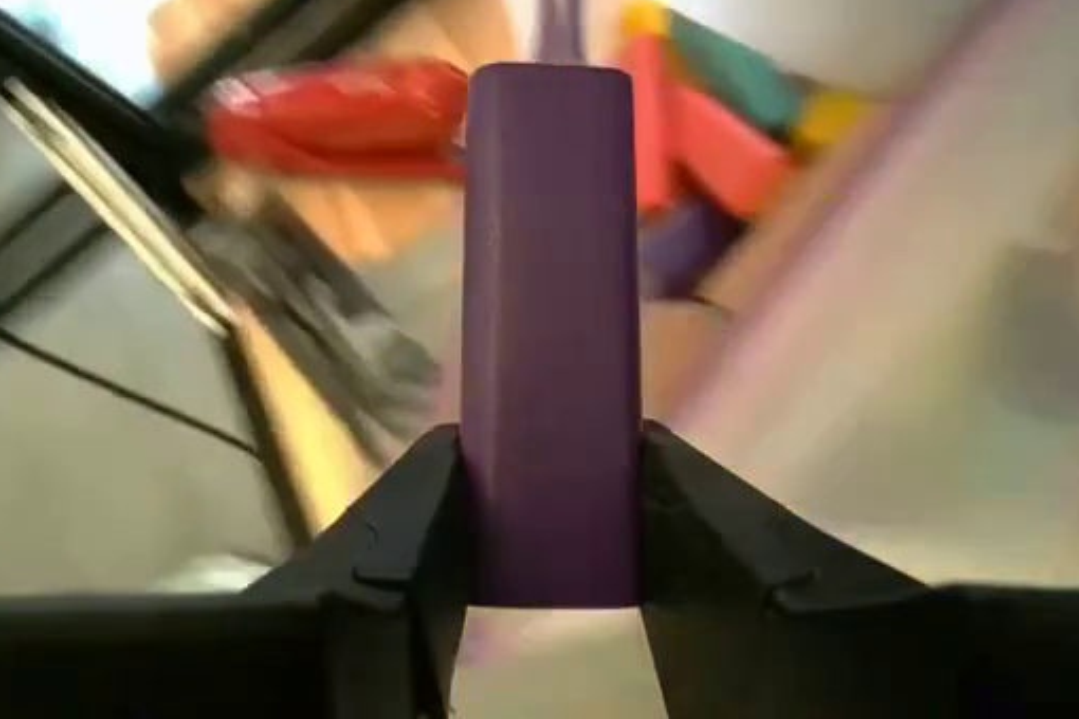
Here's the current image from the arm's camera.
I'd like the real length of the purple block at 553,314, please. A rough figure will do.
8 cm

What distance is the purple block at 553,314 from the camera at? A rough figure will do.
9 cm

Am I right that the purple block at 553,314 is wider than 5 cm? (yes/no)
no

